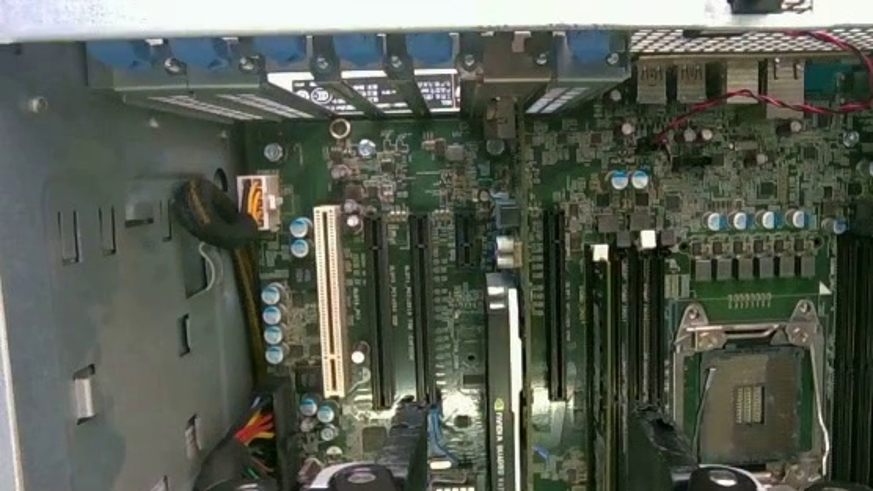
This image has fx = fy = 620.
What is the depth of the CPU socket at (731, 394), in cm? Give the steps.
Actual size ≈ 7.4 cm
Edge pixels: (672, 396), (819, 392)
Apparent size = √((819 − 672)² + (396 − 392)²) = 147 px
Distance from the camera = focal length × actual size / apparent size = 620 × 7.4 / 147 = 31.2 cm
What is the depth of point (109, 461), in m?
0.176
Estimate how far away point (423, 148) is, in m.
0.282
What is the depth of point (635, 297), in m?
0.291
